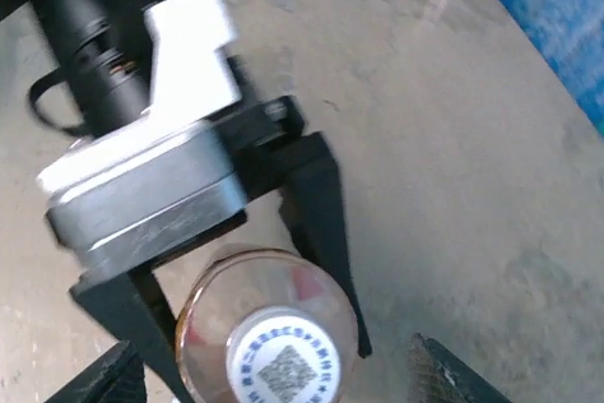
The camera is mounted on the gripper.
The camera sees the white cap at a depth of 5.2 in.
Counting only the direction the gripper points, the bottle is ahead of the jaw tips by 1.2 in.
The sideways correction needed to align the end effector with the bottle is 0.1 in left.
To be in line with the white cap, the fingertips should slide 0.1 in right.
